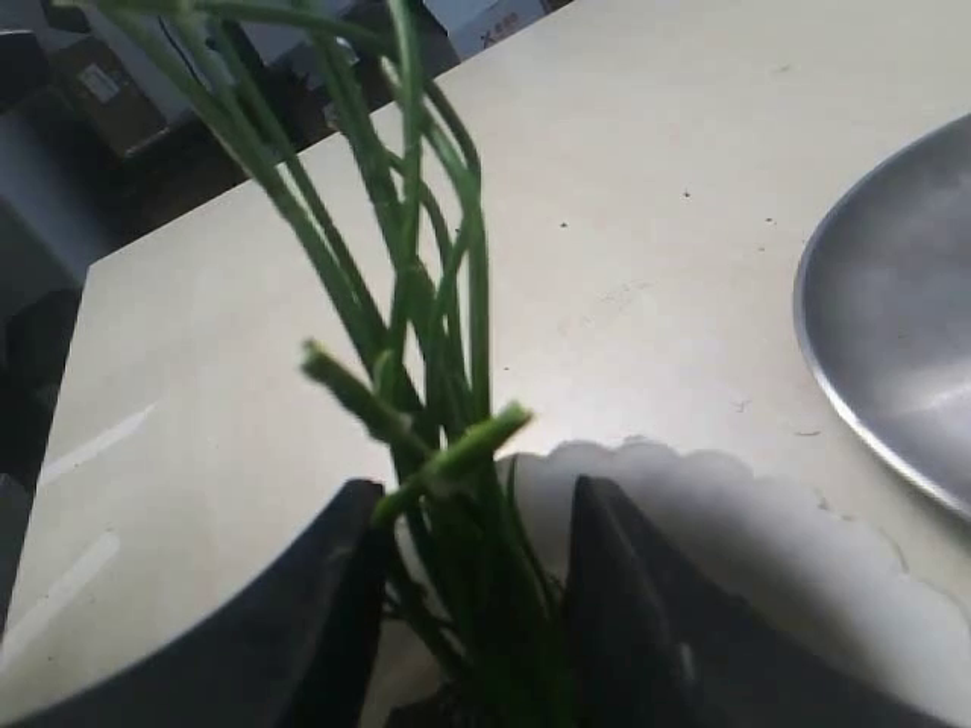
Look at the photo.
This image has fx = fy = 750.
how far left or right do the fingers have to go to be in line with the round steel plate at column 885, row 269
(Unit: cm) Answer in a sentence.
The off-center distance of the round steel plate at column 885, row 269 from the gripper centerline is 14.9 centimeters right.
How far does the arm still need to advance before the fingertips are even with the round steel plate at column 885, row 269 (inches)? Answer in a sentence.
Counting only the direction the gripper points, the round steel plate at column 885, row 269 is ahead of the jaw tips by 6.4 inches.
